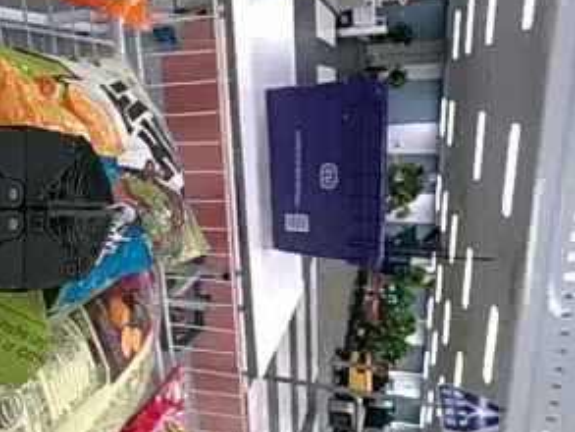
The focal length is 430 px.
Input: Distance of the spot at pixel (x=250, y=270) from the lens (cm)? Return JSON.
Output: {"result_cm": 121.1}
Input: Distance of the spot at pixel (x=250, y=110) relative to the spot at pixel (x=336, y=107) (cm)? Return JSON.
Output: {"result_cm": 23.5}
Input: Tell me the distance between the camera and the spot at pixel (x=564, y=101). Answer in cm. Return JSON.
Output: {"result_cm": 30.8}
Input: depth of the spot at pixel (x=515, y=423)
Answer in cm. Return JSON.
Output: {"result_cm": 38.2}
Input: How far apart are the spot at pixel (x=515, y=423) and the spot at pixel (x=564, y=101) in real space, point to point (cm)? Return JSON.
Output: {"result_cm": 27.0}
